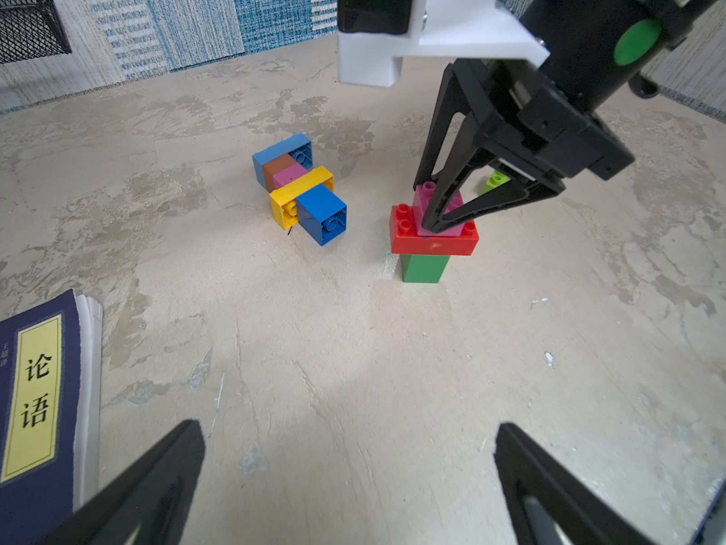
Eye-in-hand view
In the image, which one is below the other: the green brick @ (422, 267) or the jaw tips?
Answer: the jaw tips
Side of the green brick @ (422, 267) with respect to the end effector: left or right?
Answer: right
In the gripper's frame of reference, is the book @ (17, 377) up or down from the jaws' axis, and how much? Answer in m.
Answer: down: 0.065 m
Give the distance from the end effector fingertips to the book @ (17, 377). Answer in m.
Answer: ~0.244 m
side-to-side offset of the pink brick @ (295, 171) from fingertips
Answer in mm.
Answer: left: 55 mm
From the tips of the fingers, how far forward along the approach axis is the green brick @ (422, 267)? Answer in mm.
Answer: ~159 mm
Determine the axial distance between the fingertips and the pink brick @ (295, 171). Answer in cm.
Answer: ~24.1 cm
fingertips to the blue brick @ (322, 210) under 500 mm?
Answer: yes
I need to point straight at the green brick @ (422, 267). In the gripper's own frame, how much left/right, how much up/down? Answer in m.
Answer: right: 0.057 m, then down: 0.027 m
